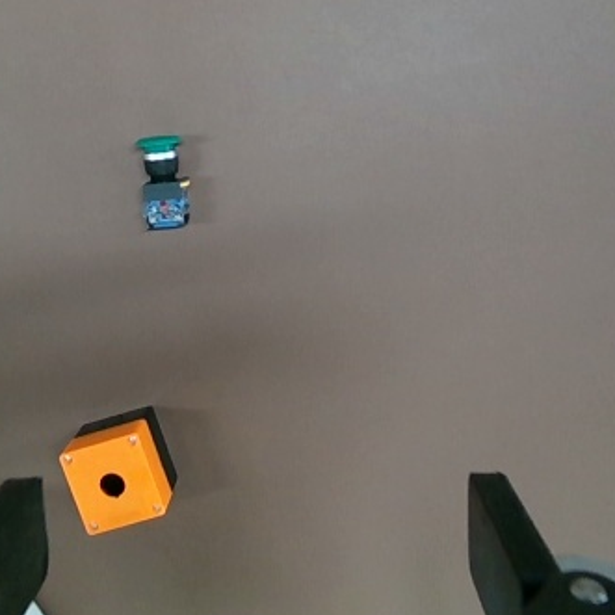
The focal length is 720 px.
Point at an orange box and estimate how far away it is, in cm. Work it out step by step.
Location: (121, 474)
Opposite edges: (69, 488), (168, 455)
Apparent size = √((168 − 69)² + (488 − 455)²) = 104 px
Actual size ≈ 8.7 cm
Depth = focal length × actual size ÷ apparent size = 720 × 8.7 ÷ 104 = 60.2 cm
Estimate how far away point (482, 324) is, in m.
0.650
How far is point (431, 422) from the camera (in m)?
0.664
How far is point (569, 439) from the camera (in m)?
0.664
